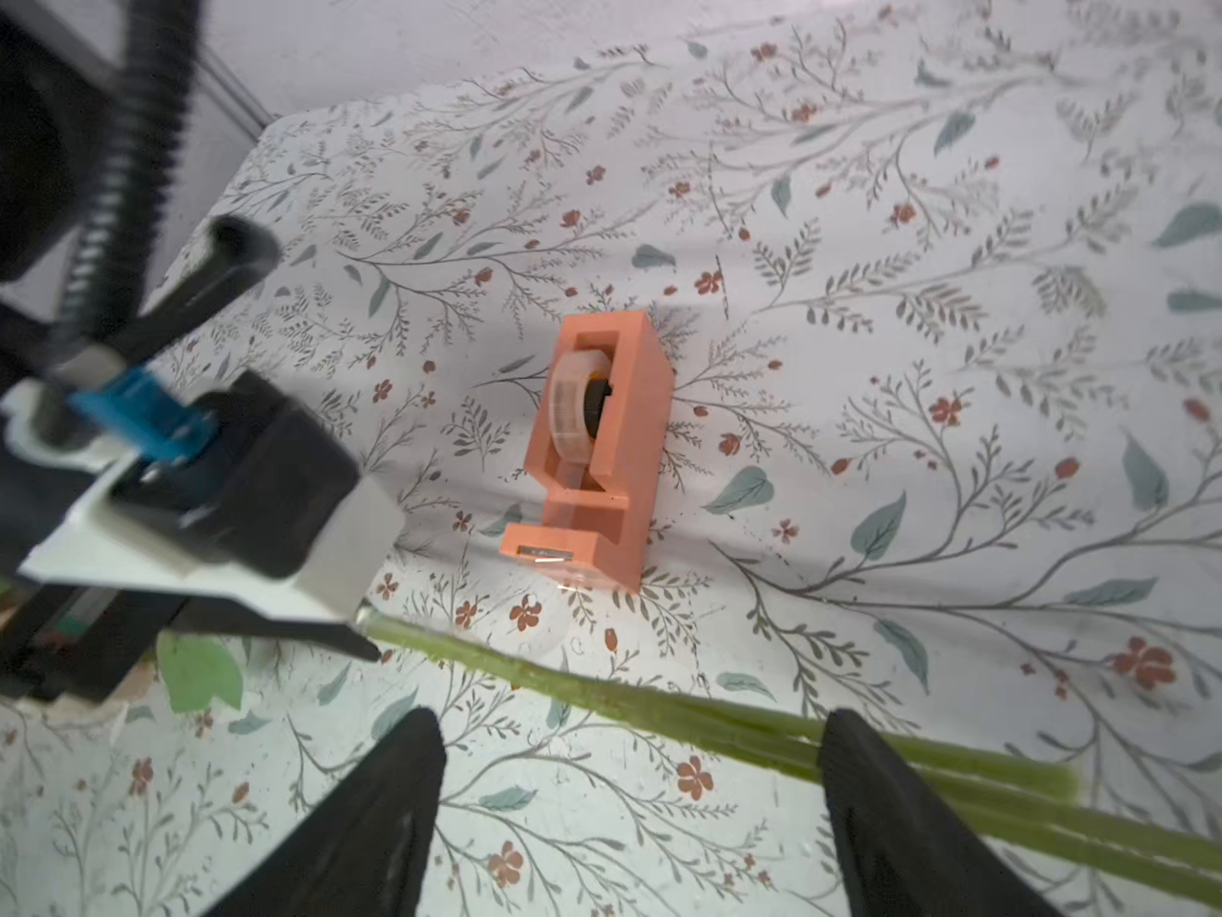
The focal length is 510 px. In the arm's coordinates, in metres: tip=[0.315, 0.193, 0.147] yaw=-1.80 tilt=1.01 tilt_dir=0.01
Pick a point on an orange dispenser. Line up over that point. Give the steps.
Orange dispenser: pixel (586, 545)
Going straight down, the gripper lands at: (753, 747)
Gap right in the image: about -0.049 m
Gap up in the image: about 0.065 m
Image right, in the arm's axes = (cos(yaw), sin(yaw)) = (cos(-1.80), sin(-1.80)) = (-0.227, -0.974)
Image up, in the arm's axes = (-sin(yaw), cos(yaw)) = (0.974, -0.227)
Move = gap right * image right + gap up * image up = -0.049 * (-0.227, -0.974) + 0.065 * (0.974, -0.227) = (0.074, 0.033) m
New position = tip + move = (0.315, 0.193) + (0.074, 0.033) = (0.389, 0.226) m
Length of the move = sqrt(0.074^2 + 0.033^2) = 0.081 m
Lined up before the move (within 0.02 m)? 0.081 >= 0.02, so no
